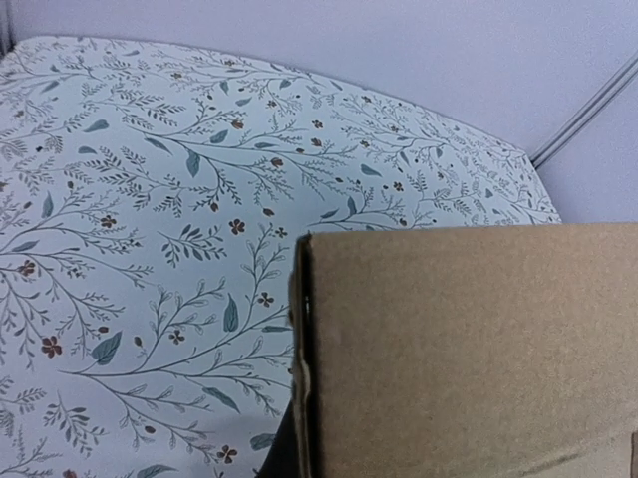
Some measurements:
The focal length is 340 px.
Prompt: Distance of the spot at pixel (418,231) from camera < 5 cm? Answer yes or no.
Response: No

